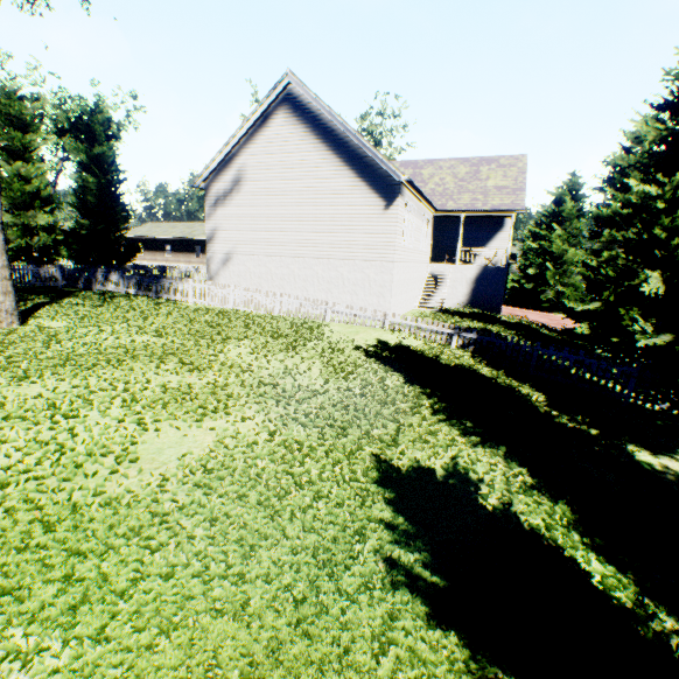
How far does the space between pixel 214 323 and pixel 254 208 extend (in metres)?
7.44

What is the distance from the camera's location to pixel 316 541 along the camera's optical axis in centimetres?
430

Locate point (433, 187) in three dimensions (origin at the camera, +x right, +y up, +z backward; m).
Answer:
(6.59, 10.73, -26.33)

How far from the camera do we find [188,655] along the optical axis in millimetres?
2970

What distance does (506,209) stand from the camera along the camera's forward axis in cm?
2305

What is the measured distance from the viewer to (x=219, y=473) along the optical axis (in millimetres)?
5043

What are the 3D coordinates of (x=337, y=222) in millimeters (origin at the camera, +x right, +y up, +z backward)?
(-86, 5356, -16994)

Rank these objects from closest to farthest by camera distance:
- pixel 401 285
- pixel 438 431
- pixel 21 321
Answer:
pixel 438 431, pixel 21 321, pixel 401 285

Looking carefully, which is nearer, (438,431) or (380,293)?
(438,431)

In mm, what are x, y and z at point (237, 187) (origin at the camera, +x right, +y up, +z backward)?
(-5082, 7594, -18513)

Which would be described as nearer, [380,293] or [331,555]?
[331,555]

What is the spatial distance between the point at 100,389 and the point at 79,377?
0.94 m

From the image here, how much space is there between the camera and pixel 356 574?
394cm

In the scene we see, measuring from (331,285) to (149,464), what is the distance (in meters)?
13.4

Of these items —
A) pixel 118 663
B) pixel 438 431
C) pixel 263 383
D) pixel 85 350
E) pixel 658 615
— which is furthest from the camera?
pixel 85 350

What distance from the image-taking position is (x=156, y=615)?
3214mm

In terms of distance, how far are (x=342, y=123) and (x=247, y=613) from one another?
16832mm

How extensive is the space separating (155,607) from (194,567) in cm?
46

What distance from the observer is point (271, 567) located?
3.80 meters

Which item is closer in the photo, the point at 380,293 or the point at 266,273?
the point at 380,293

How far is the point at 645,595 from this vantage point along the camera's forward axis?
181 inches

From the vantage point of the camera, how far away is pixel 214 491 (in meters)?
4.76

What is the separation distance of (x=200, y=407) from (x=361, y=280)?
1154 centimetres
